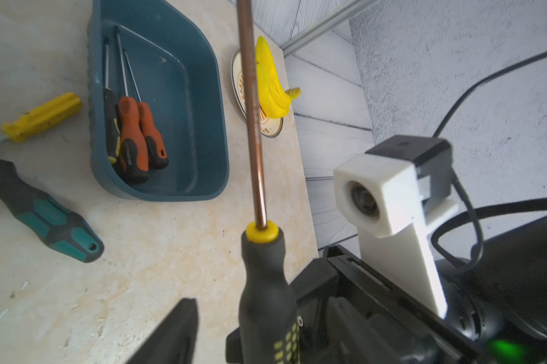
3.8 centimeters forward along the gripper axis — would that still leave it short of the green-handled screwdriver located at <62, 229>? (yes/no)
Yes.

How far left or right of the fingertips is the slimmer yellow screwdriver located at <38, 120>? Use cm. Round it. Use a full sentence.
The lateral move that lines the hand up with the slimmer yellow screwdriver located at <38, 120> is 20 centimeters to the left.

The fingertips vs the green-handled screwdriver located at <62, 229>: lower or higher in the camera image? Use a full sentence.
The fingertips are lower in the camera image.

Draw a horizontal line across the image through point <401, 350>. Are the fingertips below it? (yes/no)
No.

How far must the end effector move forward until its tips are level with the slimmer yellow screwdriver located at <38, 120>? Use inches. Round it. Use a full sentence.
Ignoring sideways offset, the slimmer yellow screwdriver located at <38, 120> is ahead of the fingertips along the gripper's pointing direction by 6 inches.

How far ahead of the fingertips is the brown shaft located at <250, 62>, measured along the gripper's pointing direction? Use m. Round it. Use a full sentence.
Along where the gripper points, the separation between its tips and the brown shaft located at <250, 62> is 0.01 meters.

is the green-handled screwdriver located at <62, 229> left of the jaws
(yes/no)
Yes.

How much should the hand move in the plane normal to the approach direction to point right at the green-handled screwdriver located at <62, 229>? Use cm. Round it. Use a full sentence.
The gripper should go 17 centimeters to the left and 3 centimeters down.

